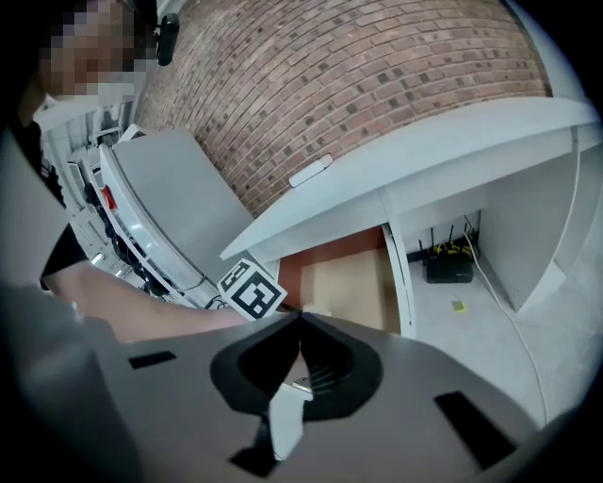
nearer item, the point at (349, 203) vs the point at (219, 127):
point at (349, 203)
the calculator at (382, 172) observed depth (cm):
Not in frame.
